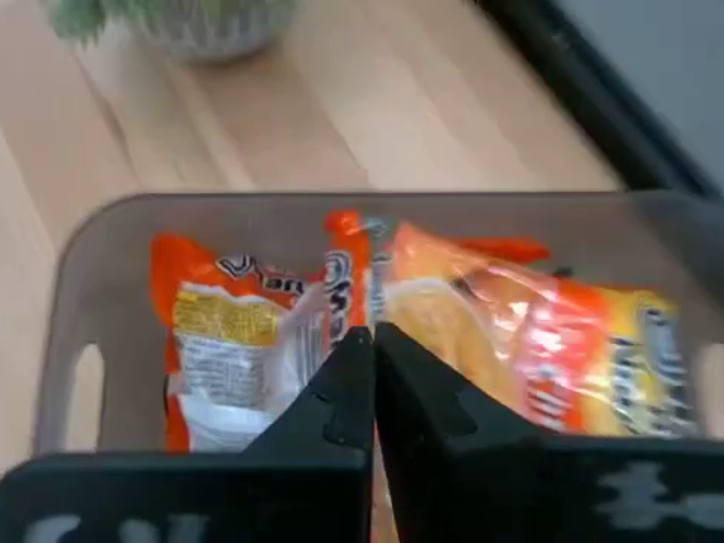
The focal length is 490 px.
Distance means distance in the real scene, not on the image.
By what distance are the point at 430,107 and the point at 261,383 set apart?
0.16 m

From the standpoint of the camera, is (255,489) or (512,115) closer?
(255,489)

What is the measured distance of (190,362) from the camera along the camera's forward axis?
153 mm

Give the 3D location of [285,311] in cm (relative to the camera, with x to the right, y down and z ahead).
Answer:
(-2.5, 1.3, 15.6)

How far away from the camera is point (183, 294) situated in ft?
0.52

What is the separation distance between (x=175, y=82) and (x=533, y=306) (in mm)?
194

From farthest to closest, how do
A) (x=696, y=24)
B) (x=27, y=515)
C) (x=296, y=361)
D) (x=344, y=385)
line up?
(x=696, y=24), (x=296, y=361), (x=344, y=385), (x=27, y=515)

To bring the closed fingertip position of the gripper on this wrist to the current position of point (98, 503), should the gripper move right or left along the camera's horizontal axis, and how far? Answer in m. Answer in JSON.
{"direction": "left", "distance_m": 0.020}

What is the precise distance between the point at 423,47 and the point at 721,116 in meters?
0.15

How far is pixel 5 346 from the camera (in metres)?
0.20

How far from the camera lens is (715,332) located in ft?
0.72

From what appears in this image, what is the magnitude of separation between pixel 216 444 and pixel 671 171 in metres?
0.22

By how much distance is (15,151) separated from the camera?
8.65 inches

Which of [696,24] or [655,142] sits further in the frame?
[696,24]

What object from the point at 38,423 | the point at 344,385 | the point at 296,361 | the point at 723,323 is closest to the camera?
the point at 344,385

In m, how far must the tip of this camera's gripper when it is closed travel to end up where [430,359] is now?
0.02

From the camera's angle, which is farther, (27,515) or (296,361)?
(296,361)

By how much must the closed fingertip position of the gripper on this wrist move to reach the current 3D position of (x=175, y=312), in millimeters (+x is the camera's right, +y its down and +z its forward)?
(-62, -5, 46)

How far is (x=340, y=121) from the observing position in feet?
0.77

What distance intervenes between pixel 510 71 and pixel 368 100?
73 mm

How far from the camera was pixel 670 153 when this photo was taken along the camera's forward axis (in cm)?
22.5

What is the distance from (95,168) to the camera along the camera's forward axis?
0.722 ft

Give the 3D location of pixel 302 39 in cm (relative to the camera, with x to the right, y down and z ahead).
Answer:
(-3.1, -11.7, 24.4)

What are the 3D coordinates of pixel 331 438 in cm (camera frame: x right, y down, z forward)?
(-0.4, 2.1, 6.1)

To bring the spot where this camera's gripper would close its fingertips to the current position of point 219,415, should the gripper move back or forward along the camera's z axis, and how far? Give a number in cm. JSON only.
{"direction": "forward", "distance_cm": 4.1}

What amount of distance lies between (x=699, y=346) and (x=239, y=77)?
0.786 feet

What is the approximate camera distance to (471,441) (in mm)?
61
